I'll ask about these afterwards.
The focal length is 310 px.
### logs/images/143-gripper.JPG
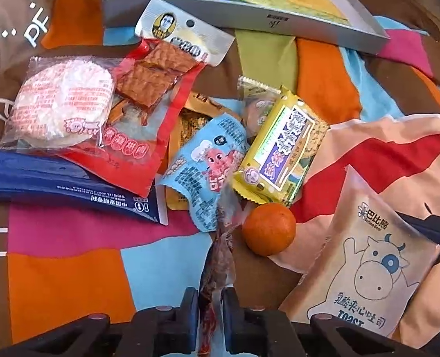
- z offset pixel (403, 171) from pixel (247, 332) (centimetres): 18
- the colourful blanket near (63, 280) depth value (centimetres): 15
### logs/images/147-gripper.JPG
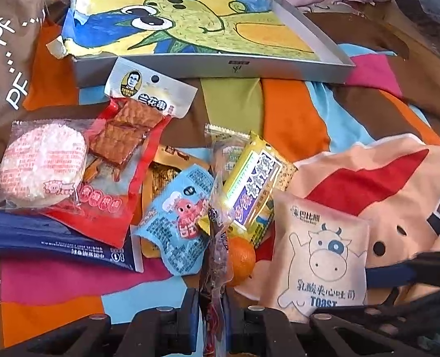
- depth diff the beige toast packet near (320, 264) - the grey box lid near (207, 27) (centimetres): -18
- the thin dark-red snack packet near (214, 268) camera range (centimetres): 15
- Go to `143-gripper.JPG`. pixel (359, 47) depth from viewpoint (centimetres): 35
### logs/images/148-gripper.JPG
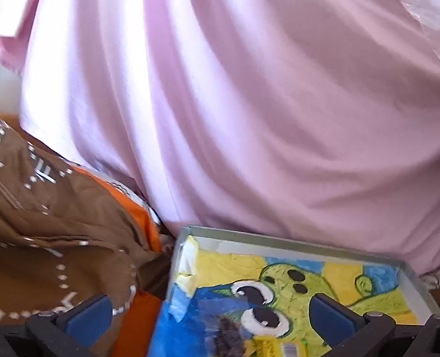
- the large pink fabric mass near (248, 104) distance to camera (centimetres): 41
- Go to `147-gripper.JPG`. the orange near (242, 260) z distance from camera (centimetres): 21
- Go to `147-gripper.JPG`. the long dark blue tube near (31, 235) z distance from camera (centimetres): 18
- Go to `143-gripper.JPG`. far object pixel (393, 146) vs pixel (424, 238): pixel (393, 146)
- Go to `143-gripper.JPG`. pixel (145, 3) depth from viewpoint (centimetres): 23
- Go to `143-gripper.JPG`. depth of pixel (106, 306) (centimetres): 15
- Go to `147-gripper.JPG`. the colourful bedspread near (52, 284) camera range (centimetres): 18
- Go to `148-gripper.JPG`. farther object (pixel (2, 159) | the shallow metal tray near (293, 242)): shallow metal tray near (293, 242)
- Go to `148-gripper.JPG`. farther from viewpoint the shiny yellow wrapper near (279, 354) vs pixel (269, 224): pixel (269, 224)
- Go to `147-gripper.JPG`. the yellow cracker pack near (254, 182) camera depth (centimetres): 26
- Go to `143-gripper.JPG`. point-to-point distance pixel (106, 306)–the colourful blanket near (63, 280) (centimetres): 3
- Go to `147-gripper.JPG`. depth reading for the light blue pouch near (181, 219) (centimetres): 23
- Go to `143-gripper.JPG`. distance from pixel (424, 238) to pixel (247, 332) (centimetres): 15
